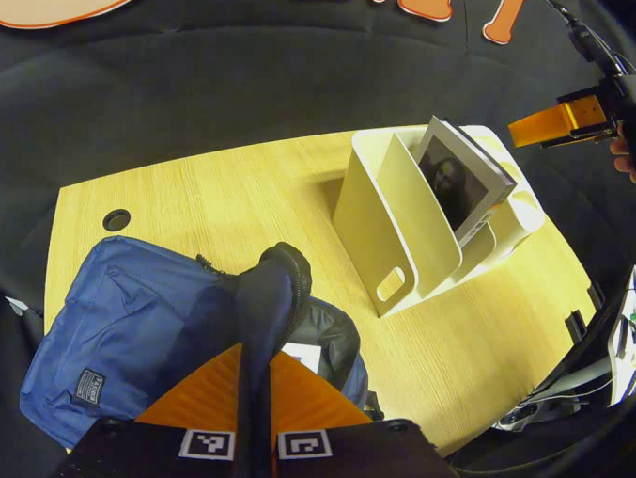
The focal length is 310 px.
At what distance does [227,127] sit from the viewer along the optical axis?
22.09 inches

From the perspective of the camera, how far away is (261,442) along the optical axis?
0.245 feet

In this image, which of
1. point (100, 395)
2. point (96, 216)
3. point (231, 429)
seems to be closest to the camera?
point (231, 429)

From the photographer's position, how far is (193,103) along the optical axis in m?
0.462

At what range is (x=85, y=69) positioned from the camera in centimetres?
28.5

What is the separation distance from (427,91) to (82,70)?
0.777 meters

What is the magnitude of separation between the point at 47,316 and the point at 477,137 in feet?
2.846

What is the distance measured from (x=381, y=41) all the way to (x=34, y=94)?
25.64 inches

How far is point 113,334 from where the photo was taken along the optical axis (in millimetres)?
277

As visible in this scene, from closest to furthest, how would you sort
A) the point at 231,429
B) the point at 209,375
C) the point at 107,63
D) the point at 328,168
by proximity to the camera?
the point at 231,429 < the point at 209,375 < the point at 107,63 < the point at 328,168

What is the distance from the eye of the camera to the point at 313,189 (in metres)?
0.609

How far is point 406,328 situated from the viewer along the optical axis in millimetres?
466

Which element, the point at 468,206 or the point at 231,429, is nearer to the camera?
the point at 231,429

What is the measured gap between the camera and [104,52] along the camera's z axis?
279mm

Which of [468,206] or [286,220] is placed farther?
[286,220]

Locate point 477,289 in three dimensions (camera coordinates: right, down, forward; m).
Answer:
(0.335, 0.117, 0.552)

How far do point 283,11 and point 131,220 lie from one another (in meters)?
0.509

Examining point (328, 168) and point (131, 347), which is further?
point (328, 168)

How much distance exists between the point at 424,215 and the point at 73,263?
608 mm

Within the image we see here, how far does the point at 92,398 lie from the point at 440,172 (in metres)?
0.585

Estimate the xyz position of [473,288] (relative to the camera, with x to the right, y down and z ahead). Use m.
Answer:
(0.325, 0.114, 0.551)

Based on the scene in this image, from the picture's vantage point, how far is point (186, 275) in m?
0.346

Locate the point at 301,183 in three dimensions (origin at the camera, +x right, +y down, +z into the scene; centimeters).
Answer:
(-3.3, -12.9, 61.2)
